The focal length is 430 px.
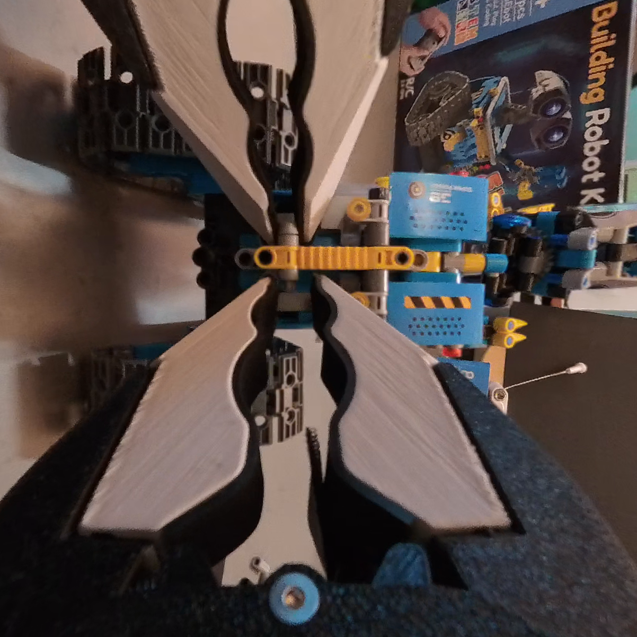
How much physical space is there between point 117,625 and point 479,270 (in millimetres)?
165

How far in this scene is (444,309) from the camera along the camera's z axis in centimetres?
16.3

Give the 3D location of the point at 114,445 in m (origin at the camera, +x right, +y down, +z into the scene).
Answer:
(-0.036, 0.023, 0.074)

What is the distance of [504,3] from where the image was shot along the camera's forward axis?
457mm

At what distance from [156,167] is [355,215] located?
0.274 feet

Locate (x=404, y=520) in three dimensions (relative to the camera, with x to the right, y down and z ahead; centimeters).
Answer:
(1.3, 3.1, 6.5)

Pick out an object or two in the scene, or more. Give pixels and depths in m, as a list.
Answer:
- yellow toothed beam [333, 257]: 0.150 m
- kit box [523, 76]: 0.444 m

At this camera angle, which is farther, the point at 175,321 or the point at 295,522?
the point at 295,522

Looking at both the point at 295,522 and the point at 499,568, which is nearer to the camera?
the point at 499,568

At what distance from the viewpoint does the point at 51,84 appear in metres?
0.170

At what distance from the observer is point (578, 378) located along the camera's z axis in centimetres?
43.0

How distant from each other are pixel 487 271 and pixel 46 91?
7.57 inches

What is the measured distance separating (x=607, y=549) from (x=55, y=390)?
190 millimetres

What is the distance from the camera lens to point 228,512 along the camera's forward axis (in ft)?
0.223

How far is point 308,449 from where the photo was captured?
35.3cm

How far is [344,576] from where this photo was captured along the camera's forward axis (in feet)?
0.808

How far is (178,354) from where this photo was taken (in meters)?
0.097
